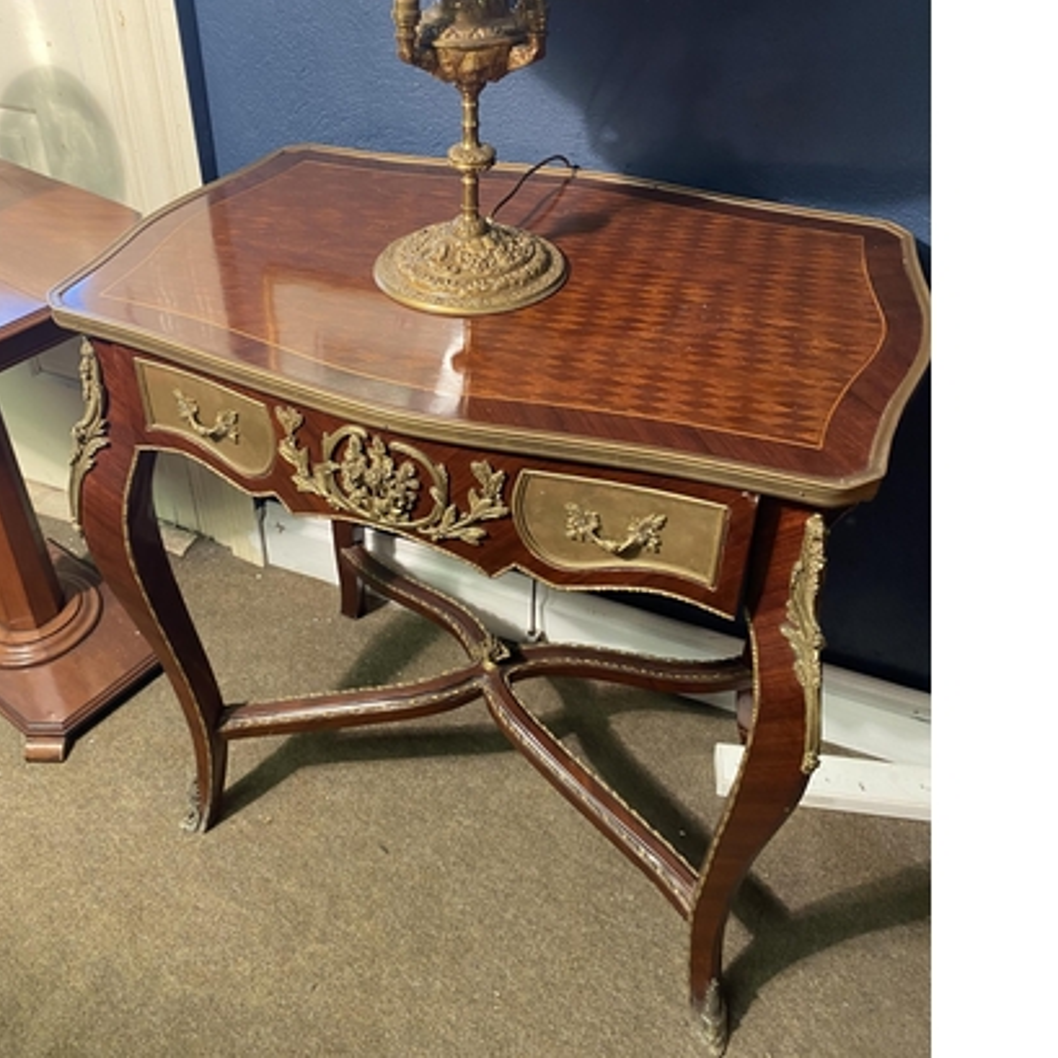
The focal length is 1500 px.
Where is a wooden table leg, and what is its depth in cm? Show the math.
Position in the image: (146, 585)
Endpoints: (89, 353), (218, 808)
Apparent size = √((218 - 89)² + (808 - 353)²) = 473 px
Physical size ≈ 52.5 cm
Depth = focal length × physical size / apparent size = 1500 × 52.5 / 473 = 166.5 cm
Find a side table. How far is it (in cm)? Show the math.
Position in the image: (516, 451)
Endpoints: (58, 319), (826, 529)
Apparent size = √((826 - 58)² + (529 - 319)²) = 796 px
Physical size ≈ 76.5 cm
Depth = focal length × physical size / apparent size = 1500 × 76.5 / 796 = 144.2 cm
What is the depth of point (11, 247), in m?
1.861
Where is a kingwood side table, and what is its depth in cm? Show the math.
Position in the image: (14, 565)
Endpoints: (3, 161), (45, 756)
Apparent size = √((45 - 3)² + (756 - 161)²) = 596 px
Physical size ≈ 80.3 cm
Depth = focal length × physical size / apparent size = 1500 × 80.3 / 596 = 202.1 cm
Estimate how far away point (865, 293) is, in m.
1.479
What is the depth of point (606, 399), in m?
1.356
